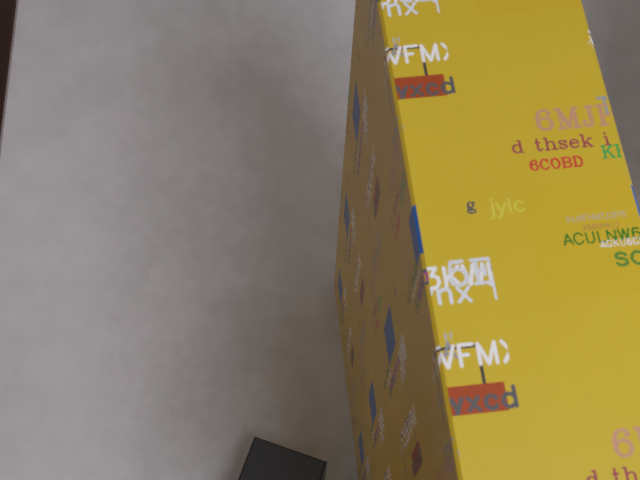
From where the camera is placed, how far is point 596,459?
20.2cm

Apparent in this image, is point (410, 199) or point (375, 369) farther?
point (375, 369)

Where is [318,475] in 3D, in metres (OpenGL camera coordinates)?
(-0.001, -0.108, -0.438)

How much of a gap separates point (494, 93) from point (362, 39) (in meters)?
0.064

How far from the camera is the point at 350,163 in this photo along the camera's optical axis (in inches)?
14.28

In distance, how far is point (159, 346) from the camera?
0.500m

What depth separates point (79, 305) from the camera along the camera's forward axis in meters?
0.509

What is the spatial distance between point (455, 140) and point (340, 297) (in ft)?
0.821

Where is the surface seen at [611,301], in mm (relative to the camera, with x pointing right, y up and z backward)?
(66, -14, -217)

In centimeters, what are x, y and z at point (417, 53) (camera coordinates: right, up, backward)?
(2.5, 4.7, -24.4)

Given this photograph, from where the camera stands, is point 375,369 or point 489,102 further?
point 375,369

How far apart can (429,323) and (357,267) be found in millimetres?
157

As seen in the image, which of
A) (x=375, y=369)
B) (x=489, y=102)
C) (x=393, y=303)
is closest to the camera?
(x=489, y=102)

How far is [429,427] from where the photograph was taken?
232mm

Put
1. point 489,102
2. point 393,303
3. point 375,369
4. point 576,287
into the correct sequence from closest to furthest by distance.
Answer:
point 576,287 < point 489,102 < point 393,303 < point 375,369

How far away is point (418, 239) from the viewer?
223 millimetres

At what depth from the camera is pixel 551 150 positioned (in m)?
0.233

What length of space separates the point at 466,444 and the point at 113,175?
1.239 ft

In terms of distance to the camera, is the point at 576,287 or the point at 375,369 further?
the point at 375,369

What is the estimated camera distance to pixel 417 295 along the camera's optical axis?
0.759 feet

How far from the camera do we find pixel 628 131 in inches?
21.98

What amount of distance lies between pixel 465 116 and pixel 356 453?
27.1 centimetres

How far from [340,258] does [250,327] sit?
79 mm
